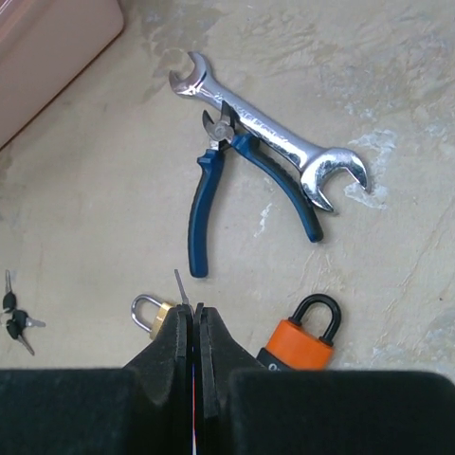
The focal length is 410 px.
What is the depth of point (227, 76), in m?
0.380
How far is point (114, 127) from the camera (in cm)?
44.9
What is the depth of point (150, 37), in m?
0.440
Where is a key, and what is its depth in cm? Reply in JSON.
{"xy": [13, 327], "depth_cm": 47.8}
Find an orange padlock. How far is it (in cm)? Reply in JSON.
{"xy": [295, 351], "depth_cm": 28.9}
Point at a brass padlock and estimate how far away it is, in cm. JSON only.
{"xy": [144, 298], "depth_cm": 38.9}
